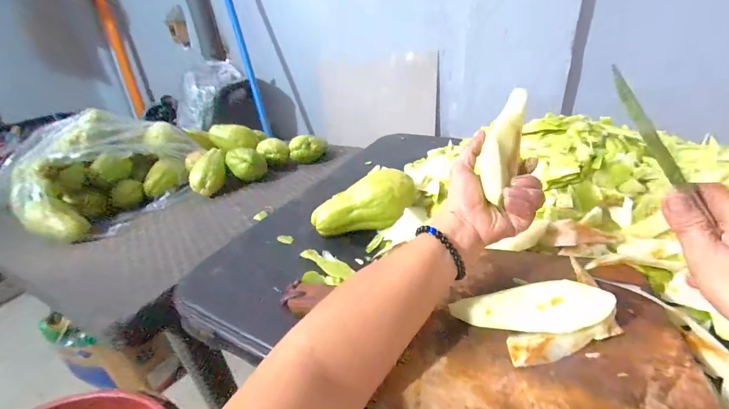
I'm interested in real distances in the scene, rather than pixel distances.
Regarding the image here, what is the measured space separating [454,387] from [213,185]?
0.695 meters

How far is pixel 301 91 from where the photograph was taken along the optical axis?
1.916m

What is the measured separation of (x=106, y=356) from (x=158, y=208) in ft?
2.182

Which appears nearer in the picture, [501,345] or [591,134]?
[501,345]

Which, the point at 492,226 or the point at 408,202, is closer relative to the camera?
the point at 492,226

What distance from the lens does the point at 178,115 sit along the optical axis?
5.994 ft

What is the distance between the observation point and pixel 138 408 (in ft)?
1.816

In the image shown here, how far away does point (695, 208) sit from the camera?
0.243 metres

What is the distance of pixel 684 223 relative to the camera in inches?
9.80

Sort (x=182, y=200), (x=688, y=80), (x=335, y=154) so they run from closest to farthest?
(x=182, y=200)
(x=335, y=154)
(x=688, y=80)

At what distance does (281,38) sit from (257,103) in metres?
0.487

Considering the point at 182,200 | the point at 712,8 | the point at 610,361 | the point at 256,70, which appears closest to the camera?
the point at 610,361

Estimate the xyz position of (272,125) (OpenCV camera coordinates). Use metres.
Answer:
(-0.528, -0.459, 1.904)

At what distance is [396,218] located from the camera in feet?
1.724

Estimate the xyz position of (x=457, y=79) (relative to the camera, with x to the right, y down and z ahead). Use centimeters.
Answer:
(42.2, -57.0, 150.2)

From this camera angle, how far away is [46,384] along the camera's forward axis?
951 millimetres

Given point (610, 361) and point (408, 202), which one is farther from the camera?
point (408, 202)

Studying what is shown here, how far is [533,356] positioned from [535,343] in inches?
0.56

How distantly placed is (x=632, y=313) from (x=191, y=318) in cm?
52.9

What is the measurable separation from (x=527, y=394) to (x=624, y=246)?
10.79 inches

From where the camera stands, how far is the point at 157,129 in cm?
80.7

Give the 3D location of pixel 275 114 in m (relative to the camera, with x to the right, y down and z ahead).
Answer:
(-0.510, -0.519, 1.894)

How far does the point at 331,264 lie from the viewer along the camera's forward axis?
46.8 centimetres
